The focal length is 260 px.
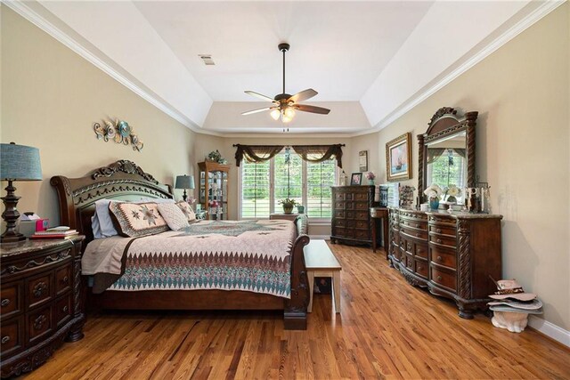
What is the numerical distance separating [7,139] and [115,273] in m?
1.37

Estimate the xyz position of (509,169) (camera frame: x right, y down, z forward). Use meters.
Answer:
(2.22, -0.20, 2.56)

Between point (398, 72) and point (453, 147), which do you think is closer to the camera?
point (453, 147)

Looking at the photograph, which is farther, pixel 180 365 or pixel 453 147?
pixel 453 147

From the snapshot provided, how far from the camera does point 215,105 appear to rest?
570cm

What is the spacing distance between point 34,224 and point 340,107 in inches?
210

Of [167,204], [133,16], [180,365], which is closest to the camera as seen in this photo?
[180,365]

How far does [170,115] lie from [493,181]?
4932 mm

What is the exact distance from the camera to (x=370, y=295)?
3090 millimetres

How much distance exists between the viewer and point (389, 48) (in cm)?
356

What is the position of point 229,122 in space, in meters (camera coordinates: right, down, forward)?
(-1.26, -1.53, 5.87)

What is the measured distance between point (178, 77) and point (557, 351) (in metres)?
5.29

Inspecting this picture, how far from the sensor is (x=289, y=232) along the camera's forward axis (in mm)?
2896

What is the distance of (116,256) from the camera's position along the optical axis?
2.41m

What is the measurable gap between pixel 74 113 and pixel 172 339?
2432mm

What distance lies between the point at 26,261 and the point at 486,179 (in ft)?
13.4

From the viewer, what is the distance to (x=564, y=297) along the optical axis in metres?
2.08

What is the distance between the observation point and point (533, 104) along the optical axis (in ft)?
7.55

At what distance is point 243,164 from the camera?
6.71 meters

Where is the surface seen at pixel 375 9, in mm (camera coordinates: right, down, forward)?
(966, -1933, 2779)

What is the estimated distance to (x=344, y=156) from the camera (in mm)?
6641

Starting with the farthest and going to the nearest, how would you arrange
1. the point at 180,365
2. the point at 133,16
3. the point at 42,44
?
the point at 133,16, the point at 42,44, the point at 180,365

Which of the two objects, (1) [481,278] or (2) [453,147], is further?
(2) [453,147]
